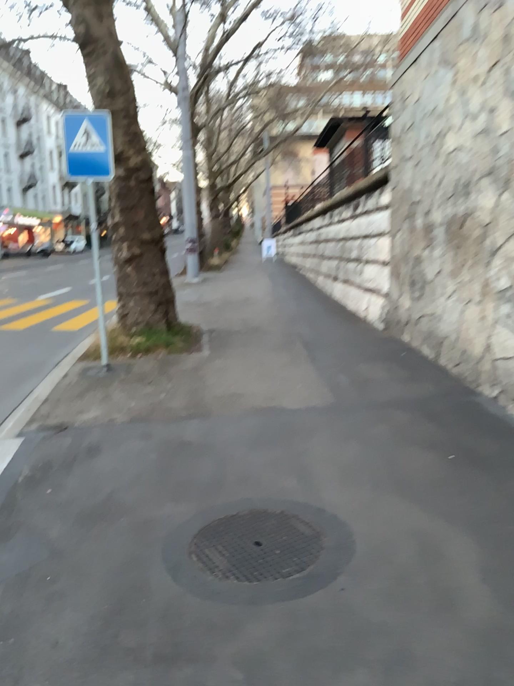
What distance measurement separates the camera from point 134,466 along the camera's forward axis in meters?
3.87

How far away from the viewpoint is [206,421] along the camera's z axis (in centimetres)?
471

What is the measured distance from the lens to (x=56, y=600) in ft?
8.21

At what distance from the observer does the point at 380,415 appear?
178 inches

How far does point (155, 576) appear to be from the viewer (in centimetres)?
262

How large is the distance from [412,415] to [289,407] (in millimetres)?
1022

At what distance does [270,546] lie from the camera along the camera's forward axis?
9.18 ft

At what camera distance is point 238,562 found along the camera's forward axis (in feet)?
8.79

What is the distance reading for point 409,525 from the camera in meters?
2.92

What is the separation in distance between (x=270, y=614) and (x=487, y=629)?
0.83 m

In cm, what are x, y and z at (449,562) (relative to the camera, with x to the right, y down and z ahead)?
(88, 103, 259)

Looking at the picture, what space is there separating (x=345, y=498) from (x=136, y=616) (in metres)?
1.36

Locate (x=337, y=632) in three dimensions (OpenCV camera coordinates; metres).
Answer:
(0.31, 1.13, 2.18)

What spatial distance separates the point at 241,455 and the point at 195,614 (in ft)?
5.42

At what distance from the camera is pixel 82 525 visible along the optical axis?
10.2 ft

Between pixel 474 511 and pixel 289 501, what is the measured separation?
992 millimetres

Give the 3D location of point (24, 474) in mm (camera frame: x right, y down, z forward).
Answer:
(-1559, 933, 3844)
